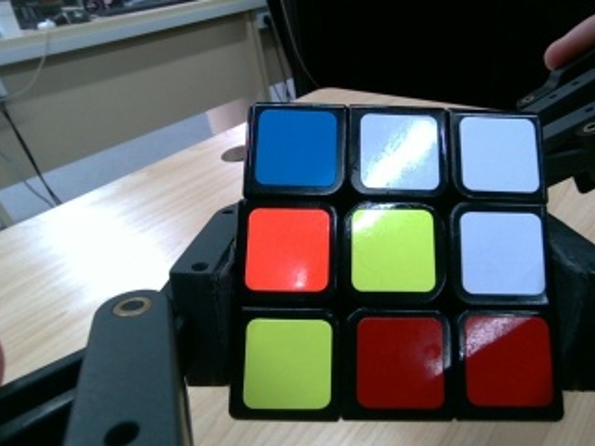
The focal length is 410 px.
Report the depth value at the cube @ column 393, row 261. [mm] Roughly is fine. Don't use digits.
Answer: seventy-four millimetres
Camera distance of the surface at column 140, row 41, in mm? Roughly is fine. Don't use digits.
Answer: one thousand five hundred twenty-nine millimetres
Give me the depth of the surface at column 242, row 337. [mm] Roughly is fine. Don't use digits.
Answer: seventy-six millimetres
